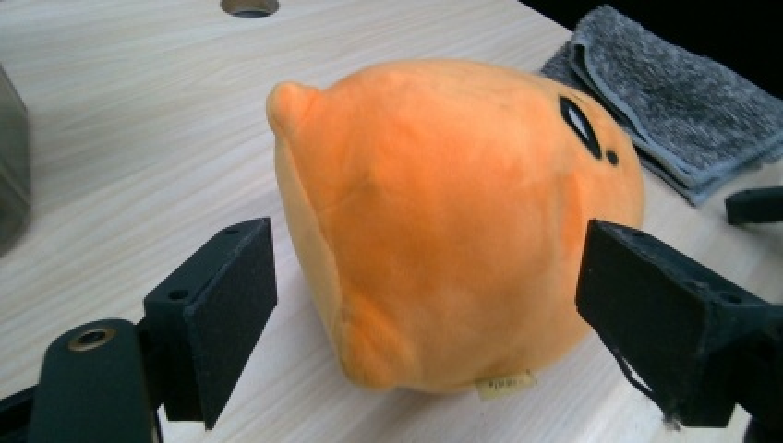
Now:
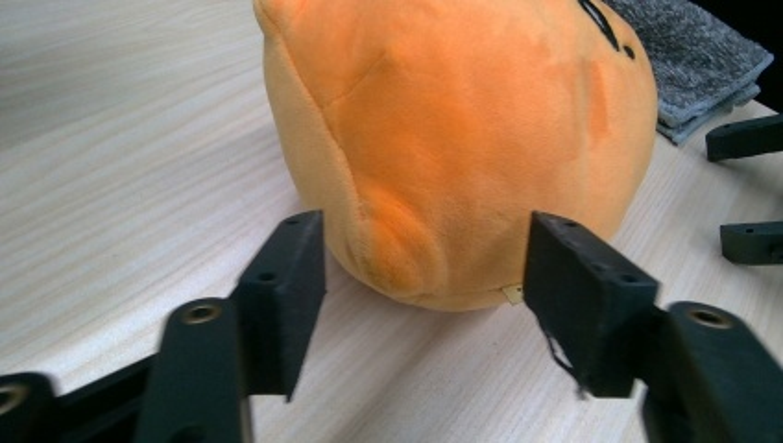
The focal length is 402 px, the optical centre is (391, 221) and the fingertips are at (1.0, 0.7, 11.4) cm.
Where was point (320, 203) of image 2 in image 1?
[314, 292]
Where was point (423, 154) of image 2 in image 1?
[398, 269]
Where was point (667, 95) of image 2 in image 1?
[687, 154]
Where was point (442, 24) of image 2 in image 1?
[421, 150]
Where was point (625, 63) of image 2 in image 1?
[605, 170]
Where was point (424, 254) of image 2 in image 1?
[396, 358]
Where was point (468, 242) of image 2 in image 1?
[438, 347]
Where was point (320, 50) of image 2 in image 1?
[318, 159]
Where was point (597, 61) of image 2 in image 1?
[574, 173]
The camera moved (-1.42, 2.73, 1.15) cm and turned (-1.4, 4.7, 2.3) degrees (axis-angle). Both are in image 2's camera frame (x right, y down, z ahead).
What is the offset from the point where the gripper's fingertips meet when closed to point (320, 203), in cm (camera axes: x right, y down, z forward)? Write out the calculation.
Same point in image 1: (314, 292)
Lens distortion: small
With the camera's turn undone = (314, 292) rotated by (1.4, -4.7, -2.3) degrees = (282, 287)
Parallax in y = 287 - 203 = 84 px
Pixels from centre = 287 - 221 = 66 px
Depth = (focal length × move down - pixels from centre × move ahead) / parallax = (402 × 2.73 - 66 × 1.15) / 84 = (1097.46 - 75.9) / 84 = 1021.56 / 84 = 12.2 cm
Right of the camera = (x - centre x) × depth / focal length = (320 - 391) × 12.2 / 402 = -2.2 cm
Down from the camera = (y - centre y) × depth / focal length = (203 - 221) × 12.2 / 402 = -0.5 cm
From the fingertips = (right, down, depth) - fingertips = (-2.2, -0.5, 12.2) - (1.0, 0.7, 11.4) = (-3.2, -1.2, 0.8) cm
Would closing now pinch that exact spot? maybe
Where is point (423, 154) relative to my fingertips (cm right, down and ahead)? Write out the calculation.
Same point in image 1: (398, 269)
Lens distortion: small
With the camera's turn undone = (398, 269) rotated by (1.4, -4.7, -2.3) degrees = (367, 259)
Parallax in y = 259 - 154 = 105 px
Pixels from centre = 259 - 221 = 38 px
Depth = (focal length × move down - pixels from centre × move ahead) / parallax = (402 × 2.73 - 38 × 1.15) / 105 = (1097.46 - 43.7) / 105 = 1053.76 / 105 = 10.0 cm
Right of the camera = (x - centre x) × depth / focal length = (423 - 391) × 10.0 / 402 = 0.8 cm
Down from the camera = (y - centre y) × depth / focal length = (154 - 221) × 10.0 / 402 = -1.7 cm
From the fingertips = (right, down, depth) - fingertips = (0.8, -1.7, 10.0) - (1.0, 0.7, 11.4) = (-0.2, -2.4, -1.4) cm
Would closing now pinch that exact spot? no
